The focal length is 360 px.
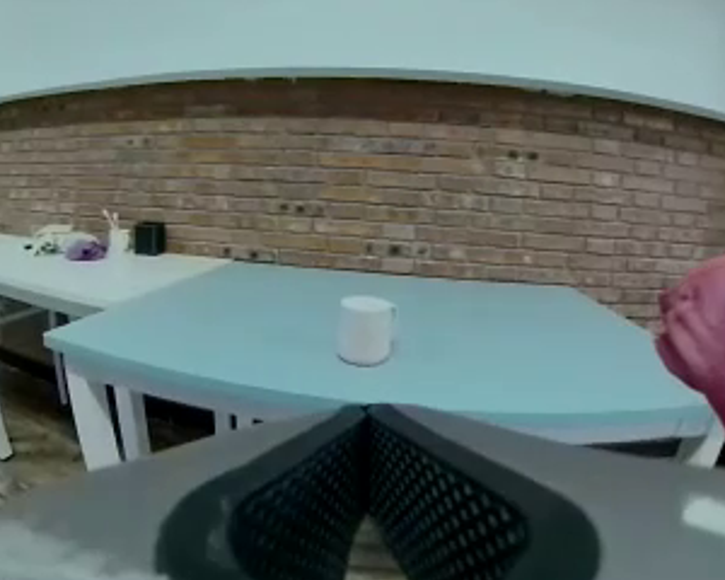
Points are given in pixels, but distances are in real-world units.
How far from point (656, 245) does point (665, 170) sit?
25.8 cm

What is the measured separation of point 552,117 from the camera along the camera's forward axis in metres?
1.001

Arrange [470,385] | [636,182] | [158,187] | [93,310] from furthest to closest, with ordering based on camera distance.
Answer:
[158,187], [636,182], [93,310], [470,385]

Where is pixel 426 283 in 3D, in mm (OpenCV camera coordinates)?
(192, -16, 1090)

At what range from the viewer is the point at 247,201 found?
117.4 cm

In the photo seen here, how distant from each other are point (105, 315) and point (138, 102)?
0.959 metres

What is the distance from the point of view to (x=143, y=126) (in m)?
1.139

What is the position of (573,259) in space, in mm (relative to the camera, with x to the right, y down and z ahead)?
(695, -80, 1110)

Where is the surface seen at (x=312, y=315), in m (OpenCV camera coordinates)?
(-0.103, 0.055, 0.768)

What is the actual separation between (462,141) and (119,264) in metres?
1.147

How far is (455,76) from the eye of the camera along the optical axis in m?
0.912

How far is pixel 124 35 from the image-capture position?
0.934 m

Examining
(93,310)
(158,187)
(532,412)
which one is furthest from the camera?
(158,187)

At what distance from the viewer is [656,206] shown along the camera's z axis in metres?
1.029

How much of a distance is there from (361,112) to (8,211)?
173.9cm

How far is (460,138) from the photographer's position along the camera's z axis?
1.054 metres

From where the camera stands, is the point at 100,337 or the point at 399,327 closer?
the point at 100,337

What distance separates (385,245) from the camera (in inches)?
45.86

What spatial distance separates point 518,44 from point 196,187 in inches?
45.18

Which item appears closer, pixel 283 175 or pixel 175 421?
pixel 283 175

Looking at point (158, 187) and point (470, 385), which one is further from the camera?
point (158, 187)

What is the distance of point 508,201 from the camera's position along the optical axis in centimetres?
108.8

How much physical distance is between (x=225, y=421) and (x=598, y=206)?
1.511 metres
